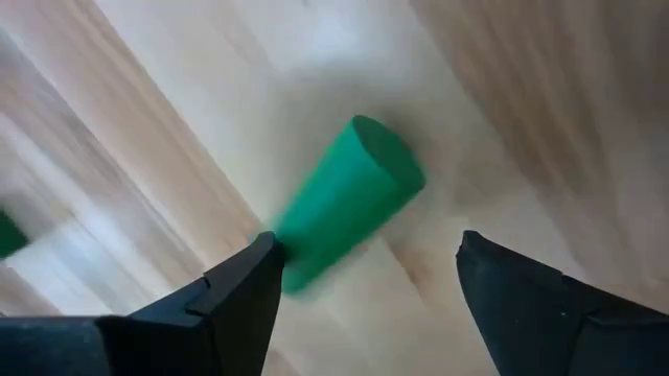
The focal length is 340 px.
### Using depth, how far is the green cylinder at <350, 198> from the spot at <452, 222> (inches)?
2.0 inches.

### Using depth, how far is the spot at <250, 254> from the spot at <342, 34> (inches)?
2.7 inches.

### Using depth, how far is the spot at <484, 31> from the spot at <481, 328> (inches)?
3.2 inches.

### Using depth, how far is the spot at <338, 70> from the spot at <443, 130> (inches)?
1.5 inches.

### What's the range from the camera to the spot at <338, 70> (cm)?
10.5 centimeters.

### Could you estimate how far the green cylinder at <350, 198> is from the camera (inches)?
3.5 inches.

